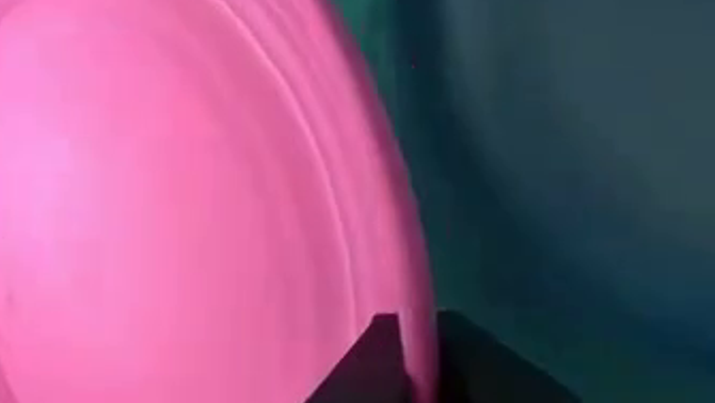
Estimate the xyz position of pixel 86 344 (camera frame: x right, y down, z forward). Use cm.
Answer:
(-6.5, 3.4, 16.4)

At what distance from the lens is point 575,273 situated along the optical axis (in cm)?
14.2

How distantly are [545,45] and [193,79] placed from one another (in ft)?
0.255

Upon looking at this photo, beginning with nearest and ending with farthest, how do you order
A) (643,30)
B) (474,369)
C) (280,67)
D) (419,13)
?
(474,369)
(280,67)
(643,30)
(419,13)

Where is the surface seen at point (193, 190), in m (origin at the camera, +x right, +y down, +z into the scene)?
(-0.034, -0.002, 0.143)

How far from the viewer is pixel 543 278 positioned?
0.145m

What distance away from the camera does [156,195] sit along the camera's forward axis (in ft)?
0.487

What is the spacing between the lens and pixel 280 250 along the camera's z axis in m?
0.132

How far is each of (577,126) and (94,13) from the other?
10.7 cm

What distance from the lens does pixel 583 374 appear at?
13.6cm

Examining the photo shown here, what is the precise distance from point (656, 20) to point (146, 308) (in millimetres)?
125

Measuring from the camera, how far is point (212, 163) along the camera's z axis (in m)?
0.140

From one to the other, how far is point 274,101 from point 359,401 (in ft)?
0.229

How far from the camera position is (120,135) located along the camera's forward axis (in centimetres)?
15.3

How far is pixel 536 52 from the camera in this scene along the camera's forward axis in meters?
0.157

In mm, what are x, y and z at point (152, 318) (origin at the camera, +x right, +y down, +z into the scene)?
(-45, 26, 151)

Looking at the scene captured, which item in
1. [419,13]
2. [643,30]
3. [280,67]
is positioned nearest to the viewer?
[280,67]

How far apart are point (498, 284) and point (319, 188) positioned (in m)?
0.049

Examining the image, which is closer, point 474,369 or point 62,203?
point 474,369

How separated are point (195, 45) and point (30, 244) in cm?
7.4

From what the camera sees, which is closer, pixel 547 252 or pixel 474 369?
pixel 474 369

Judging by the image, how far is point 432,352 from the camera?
0.301ft

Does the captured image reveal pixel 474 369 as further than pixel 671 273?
No
